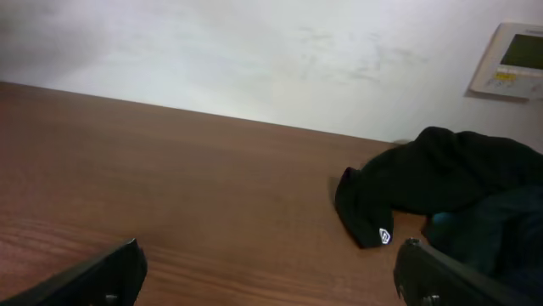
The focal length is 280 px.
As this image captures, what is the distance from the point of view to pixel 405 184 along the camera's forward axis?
0.402 metres

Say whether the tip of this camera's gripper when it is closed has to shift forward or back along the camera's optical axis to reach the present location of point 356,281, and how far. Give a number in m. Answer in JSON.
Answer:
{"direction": "forward", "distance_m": 0.193}

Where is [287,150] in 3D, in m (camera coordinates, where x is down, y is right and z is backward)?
(-0.004, 0.034, -0.524)

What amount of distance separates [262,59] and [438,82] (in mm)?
356

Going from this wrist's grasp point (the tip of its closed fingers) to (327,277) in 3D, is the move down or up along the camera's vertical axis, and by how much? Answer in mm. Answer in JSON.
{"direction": "down", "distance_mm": 97}

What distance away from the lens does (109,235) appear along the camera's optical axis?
30.3cm

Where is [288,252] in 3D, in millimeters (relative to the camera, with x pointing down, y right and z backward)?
(114, 22, -311)

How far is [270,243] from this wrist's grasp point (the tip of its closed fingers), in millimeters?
236

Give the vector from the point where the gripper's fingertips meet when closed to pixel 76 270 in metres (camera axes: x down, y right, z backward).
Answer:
(-0.005, -0.048, 0.027)

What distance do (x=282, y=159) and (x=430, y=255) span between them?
1.355ft

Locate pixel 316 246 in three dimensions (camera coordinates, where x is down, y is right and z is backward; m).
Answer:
(0.111, 0.055, -0.325)

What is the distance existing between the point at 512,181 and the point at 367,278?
247mm

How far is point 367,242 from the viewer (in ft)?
1.075

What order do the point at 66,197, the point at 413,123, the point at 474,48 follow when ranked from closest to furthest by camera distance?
the point at 66,197 < the point at 474,48 < the point at 413,123

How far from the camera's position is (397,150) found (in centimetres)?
48.5

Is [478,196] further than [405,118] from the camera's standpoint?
No

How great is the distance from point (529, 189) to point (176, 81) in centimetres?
63.0

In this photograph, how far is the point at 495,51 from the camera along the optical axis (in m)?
0.499

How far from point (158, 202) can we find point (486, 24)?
2.046 feet

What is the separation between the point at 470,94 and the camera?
1.804 ft

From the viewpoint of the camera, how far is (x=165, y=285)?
0.260m

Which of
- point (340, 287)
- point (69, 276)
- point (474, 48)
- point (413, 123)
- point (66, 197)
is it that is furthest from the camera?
point (413, 123)

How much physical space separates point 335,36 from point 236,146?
0.285 meters

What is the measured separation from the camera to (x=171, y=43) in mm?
570

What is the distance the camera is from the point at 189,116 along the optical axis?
1.983 ft

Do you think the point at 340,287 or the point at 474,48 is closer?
the point at 340,287
